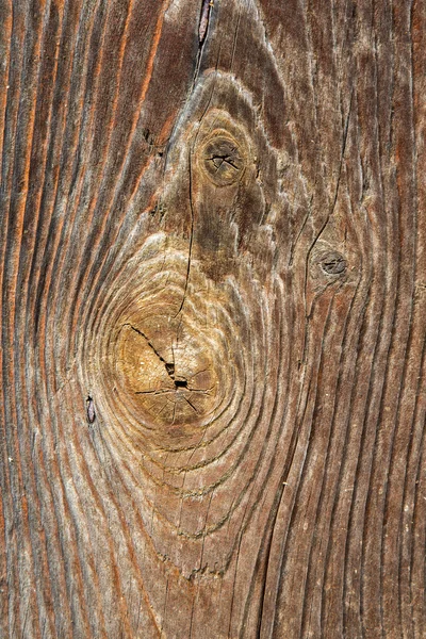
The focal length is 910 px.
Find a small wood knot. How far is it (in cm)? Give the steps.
Position in the image: (223, 160)
Edge pixels: (217, 134), (227, 184)
Apparent size = √((227 - 217)² + (184 - 134)²) = 51 px
True size ≈ 1.7 cm
Depth = focal length · true size / apparent size = 910 · 1.7 / 51 = 30.3 cm
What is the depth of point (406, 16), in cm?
29.8
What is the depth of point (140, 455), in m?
0.319
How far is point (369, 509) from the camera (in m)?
0.321
